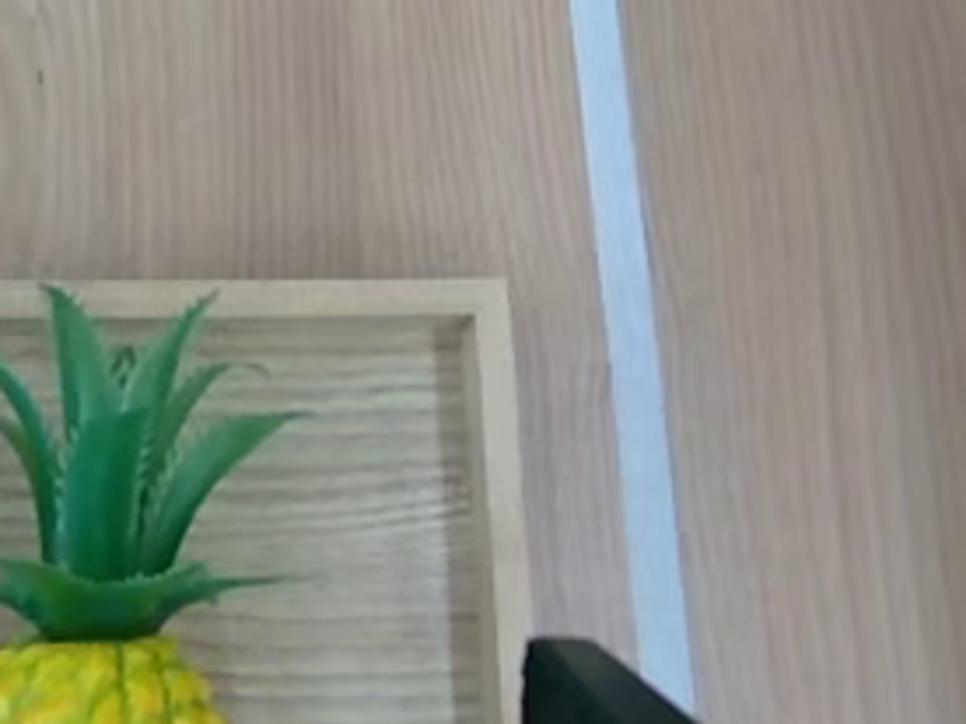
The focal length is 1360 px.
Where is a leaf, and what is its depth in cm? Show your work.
Location: (232, 438)
Opposite edges: (140, 550), (254, 417)
Apparent size = sqrt((254 - 140)^2 + (550 - 417)^2) = 175 px
True size ≈ 3.1 cm
Distance = focal length * true size / apparent size = 1360 * 3.1 / 175 = 24.1 cm
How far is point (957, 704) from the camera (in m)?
0.306
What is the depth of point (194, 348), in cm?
29.6
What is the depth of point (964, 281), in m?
0.328
